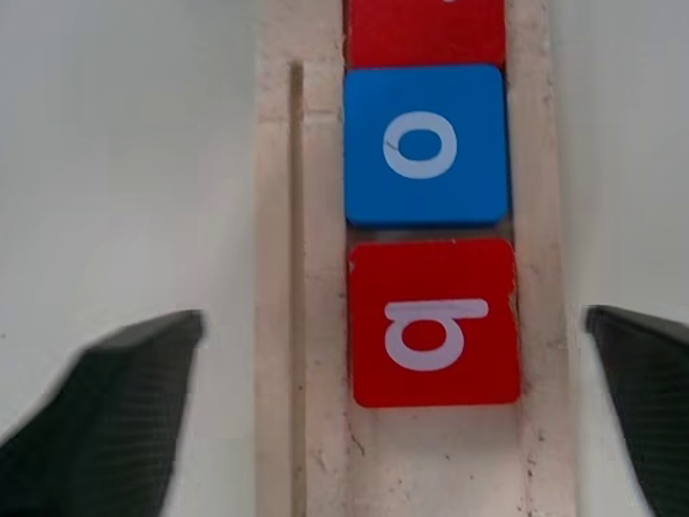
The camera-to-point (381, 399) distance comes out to 108 mm.
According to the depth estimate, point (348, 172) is 117 mm from the camera.
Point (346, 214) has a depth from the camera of 116 mm.
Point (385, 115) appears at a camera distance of 116 mm.
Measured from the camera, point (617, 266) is 112 mm away.
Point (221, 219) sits 130 mm from the camera.
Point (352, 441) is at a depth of 114 mm.
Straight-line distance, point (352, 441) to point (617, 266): 66 mm.
